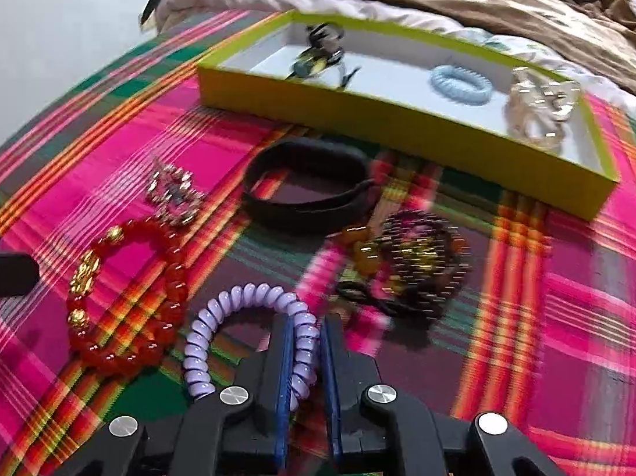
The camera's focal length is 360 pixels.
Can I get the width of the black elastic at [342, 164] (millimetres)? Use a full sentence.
The width of the black elastic at [342, 164] is 65mm.
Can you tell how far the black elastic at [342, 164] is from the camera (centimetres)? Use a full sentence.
From the lens, the black elastic at [342, 164] is about 17.9cm away.
